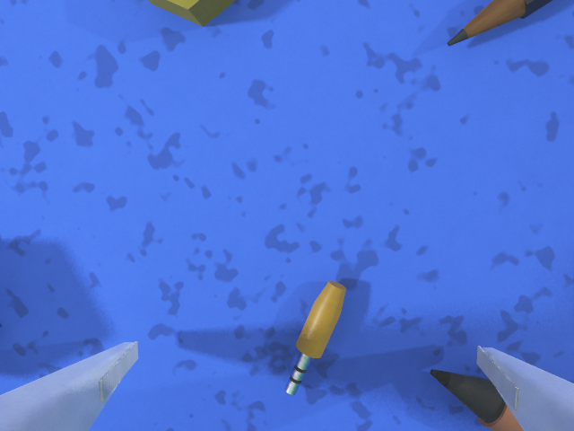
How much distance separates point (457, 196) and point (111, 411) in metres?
0.120

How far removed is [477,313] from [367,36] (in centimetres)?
8.1

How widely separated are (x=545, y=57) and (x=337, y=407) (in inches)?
4.34

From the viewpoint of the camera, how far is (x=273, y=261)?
11.9 cm

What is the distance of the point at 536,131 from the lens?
109 millimetres

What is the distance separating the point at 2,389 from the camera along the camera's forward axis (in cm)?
13.0

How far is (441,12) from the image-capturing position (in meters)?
0.107

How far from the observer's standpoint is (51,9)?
113 millimetres

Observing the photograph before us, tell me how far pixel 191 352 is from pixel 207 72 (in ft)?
0.262

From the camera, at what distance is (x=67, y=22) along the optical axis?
0.372ft

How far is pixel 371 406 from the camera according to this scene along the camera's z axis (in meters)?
0.123

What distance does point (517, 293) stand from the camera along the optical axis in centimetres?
11.5

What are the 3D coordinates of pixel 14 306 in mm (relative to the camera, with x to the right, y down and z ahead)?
(-82, 27, 126)

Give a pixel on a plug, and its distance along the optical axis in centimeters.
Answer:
(317,331), 11.2 centimeters

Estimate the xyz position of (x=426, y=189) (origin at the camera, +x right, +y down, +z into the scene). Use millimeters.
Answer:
(37, -7, 113)
